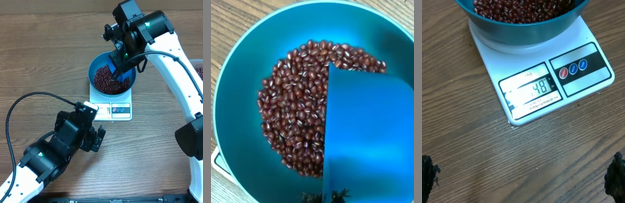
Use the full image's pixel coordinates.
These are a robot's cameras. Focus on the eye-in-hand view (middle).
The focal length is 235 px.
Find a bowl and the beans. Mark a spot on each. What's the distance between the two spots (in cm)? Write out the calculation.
Bowl: pixel (238, 85), depth ≈ 18.8 cm
Beans: pixel (293, 115), depth ≈ 20.9 cm
Offset in the image plane ≈ 4.7 cm
Depth offset = 20.9 - 18.8 = 2.1 cm
Distance = sqrt(offset in the image plane^2 + depth offset^2) = sqrt(4.7^2 + 2.1^2) = 5.1 cm
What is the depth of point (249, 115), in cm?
21.0
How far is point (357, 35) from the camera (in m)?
0.196
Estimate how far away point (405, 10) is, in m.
0.247
